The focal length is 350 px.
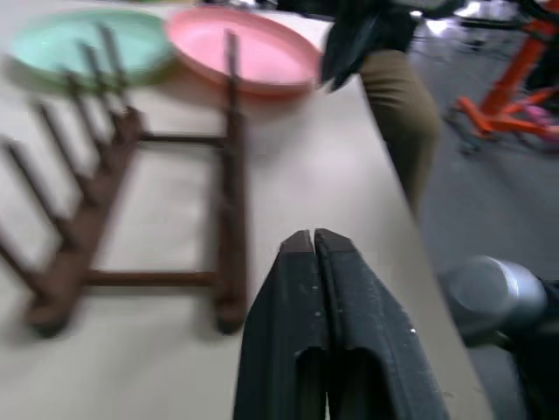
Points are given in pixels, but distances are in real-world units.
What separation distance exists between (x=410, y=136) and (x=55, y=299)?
2.914ft

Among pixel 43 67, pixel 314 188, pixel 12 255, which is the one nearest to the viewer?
pixel 12 255

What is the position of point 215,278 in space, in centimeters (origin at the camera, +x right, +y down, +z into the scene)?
(-4.1, 3.8, 20.9)

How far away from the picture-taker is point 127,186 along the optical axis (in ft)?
0.87

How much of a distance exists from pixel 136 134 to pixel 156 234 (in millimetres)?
105

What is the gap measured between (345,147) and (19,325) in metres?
0.28

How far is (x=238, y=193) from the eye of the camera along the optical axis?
25.1 cm

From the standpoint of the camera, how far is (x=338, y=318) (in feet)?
0.21

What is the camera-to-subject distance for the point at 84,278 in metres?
0.20

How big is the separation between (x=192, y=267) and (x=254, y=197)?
0.08 meters

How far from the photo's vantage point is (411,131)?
0.90 metres

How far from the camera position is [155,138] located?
30.1 cm

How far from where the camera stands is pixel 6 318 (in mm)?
186

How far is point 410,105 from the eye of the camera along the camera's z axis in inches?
35.17

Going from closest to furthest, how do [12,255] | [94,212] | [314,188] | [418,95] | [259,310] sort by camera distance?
1. [259,310]
2. [12,255]
3. [94,212]
4. [314,188]
5. [418,95]

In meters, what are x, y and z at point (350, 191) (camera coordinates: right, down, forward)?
(0.057, -0.020, 0.289)

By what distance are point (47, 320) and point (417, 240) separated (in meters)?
0.24

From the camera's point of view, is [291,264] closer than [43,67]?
Yes

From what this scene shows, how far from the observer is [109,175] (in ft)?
0.82

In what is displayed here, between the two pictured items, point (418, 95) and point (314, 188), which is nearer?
point (314, 188)

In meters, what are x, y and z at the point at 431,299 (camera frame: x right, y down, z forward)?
(0.098, 0.056, 0.227)

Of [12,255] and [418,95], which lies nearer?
[12,255]

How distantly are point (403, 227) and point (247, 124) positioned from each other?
0.577 ft
